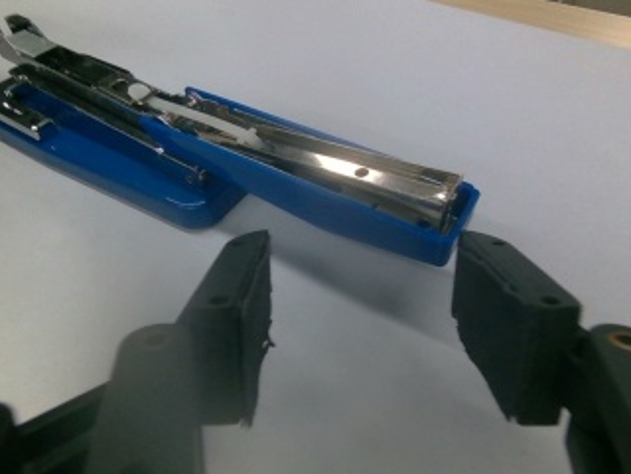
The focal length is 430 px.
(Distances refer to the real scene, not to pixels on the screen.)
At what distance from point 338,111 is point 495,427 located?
5.79 inches

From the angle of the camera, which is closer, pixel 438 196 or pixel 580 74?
pixel 438 196

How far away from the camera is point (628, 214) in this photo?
0.156 meters

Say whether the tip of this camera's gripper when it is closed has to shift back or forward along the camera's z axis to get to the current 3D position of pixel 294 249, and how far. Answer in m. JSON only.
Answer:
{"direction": "forward", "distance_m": 0.039}

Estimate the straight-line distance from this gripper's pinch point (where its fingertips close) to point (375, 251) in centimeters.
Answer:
3.8

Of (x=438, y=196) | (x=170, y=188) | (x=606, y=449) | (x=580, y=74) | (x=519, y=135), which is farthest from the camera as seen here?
(x=580, y=74)

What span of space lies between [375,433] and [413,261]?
5.7 cm

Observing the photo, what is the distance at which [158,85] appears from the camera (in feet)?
0.729

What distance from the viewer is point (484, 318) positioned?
0.266 ft

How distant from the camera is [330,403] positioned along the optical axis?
0.384ft

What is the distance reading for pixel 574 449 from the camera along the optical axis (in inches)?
2.58

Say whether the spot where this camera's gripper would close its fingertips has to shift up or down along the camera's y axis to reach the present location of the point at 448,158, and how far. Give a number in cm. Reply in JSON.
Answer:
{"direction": "up", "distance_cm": 3.9}

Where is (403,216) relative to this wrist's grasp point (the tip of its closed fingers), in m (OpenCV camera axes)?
(0.012, -0.012, 0.002)

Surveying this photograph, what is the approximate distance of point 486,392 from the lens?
0.384 feet

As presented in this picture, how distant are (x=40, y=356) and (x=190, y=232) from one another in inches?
2.35

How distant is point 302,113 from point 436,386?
0.136 meters

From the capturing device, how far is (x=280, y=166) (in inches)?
5.24

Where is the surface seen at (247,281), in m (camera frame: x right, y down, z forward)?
(-0.012, 0.008, 0.077)

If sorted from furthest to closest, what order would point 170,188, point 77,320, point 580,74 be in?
point 580,74, point 170,188, point 77,320

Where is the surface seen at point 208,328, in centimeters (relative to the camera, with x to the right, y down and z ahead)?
(-1.7, 1.5, 7.0)

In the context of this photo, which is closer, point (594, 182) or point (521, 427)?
point (521, 427)

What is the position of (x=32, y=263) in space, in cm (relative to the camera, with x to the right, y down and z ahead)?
(-9.9, 0.9, 15.1)

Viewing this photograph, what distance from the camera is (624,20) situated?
0.304 metres

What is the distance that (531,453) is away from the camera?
10.7cm

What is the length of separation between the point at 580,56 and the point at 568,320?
8.77 inches

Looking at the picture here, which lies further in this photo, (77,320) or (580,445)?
(77,320)

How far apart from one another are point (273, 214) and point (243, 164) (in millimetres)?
31
